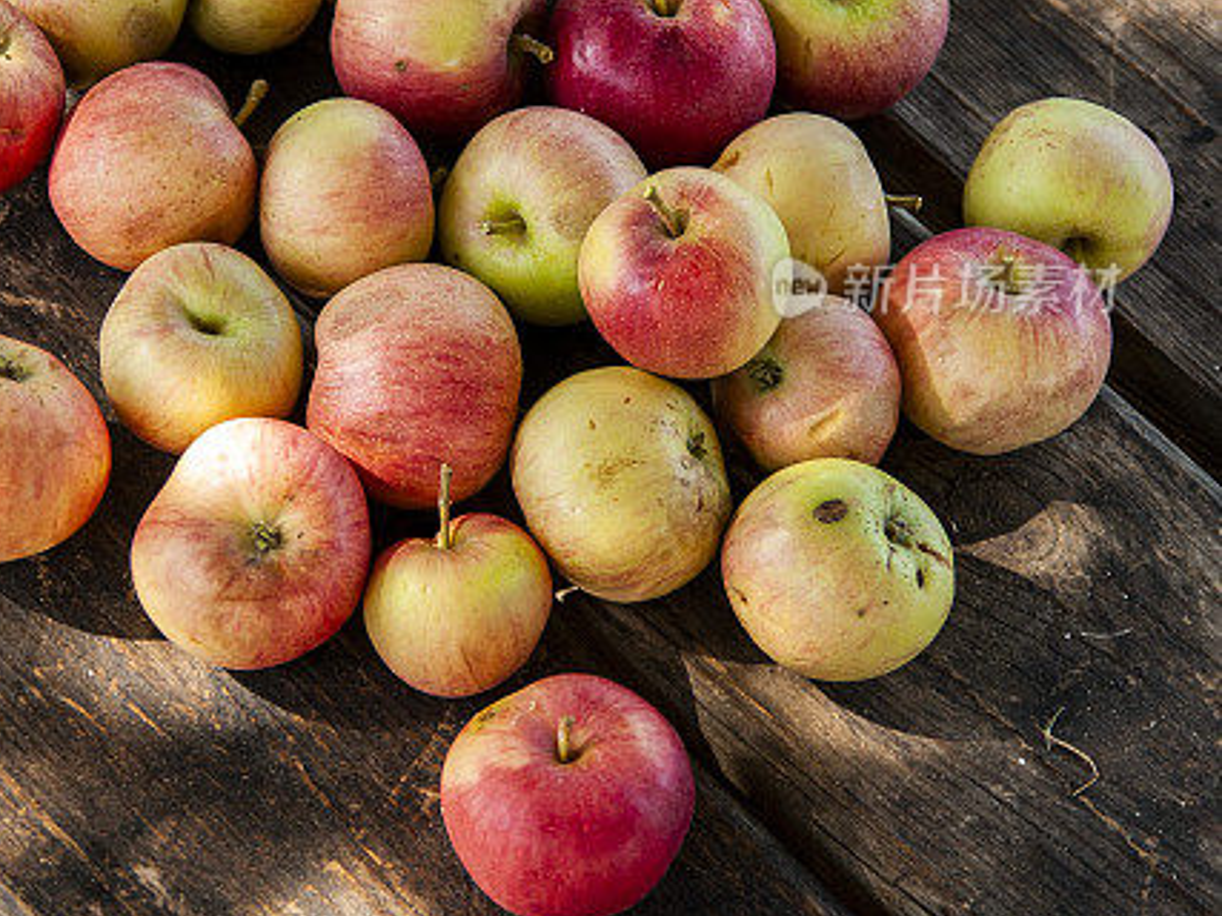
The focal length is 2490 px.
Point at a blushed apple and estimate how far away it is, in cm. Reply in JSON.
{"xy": [253, 545], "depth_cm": 66.9}
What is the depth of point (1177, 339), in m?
0.77
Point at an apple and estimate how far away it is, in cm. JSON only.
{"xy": [568, 800], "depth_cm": 64.3}
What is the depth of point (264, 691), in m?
0.69
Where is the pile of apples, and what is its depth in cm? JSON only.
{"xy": [505, 224], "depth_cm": 71.6}
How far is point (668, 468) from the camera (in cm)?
68.0
